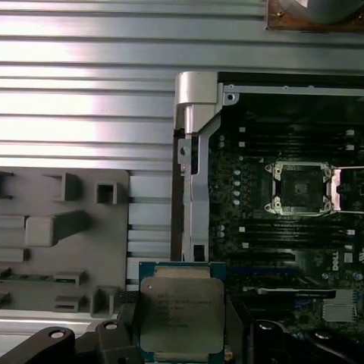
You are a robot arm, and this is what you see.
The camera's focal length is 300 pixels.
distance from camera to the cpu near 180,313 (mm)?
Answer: It's roughly 150 millimetres from the lens.
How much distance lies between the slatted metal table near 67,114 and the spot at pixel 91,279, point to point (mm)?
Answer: approx 246 millimetres
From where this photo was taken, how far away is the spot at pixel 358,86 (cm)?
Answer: Its depth is about 28.3 centimetres.
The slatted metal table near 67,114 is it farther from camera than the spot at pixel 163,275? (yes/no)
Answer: yes
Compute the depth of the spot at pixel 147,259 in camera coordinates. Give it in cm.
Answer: Roughly 43.4 centimetres.
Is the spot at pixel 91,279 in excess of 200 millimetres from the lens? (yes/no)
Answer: yes
